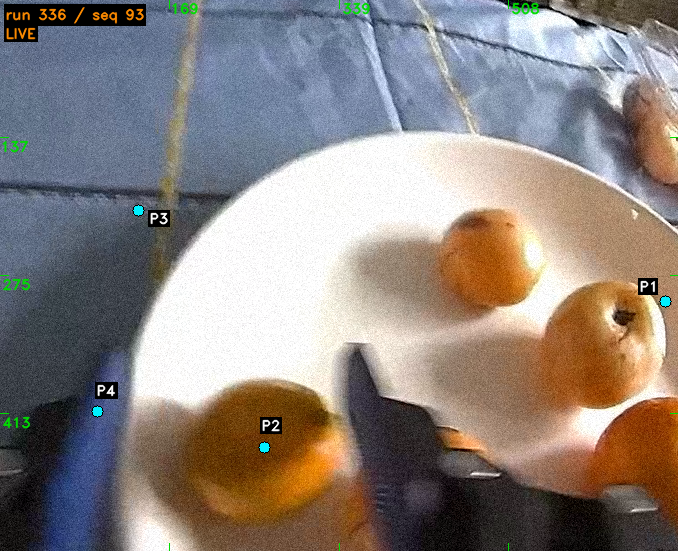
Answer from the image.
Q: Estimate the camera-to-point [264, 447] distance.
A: Roughly 12.5 cm from the viewpoint.
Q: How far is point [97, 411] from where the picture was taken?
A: Around 9.5 cm.
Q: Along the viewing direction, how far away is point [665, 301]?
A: That's 22.7 cm.
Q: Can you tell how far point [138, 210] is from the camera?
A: Its depth is about 20.8 cm.
